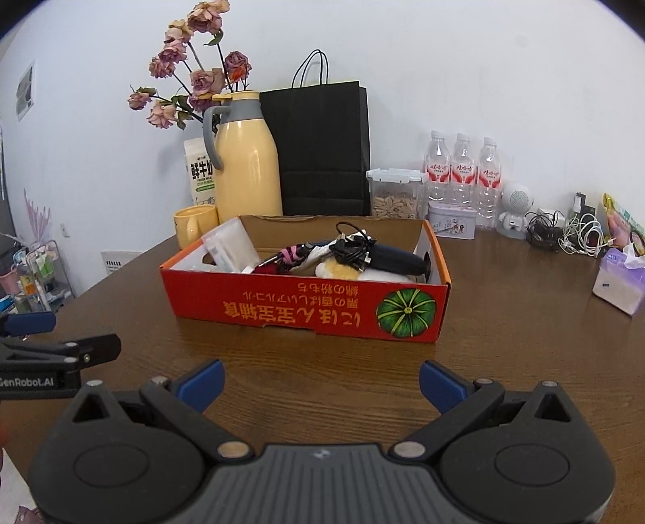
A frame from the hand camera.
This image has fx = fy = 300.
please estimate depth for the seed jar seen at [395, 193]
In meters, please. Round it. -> 0.59
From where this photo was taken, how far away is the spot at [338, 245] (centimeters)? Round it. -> 35
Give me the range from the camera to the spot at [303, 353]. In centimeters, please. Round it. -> 30
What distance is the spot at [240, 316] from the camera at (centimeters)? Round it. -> 34
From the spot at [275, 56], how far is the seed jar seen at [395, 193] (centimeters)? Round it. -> 50
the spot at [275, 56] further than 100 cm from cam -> Nope
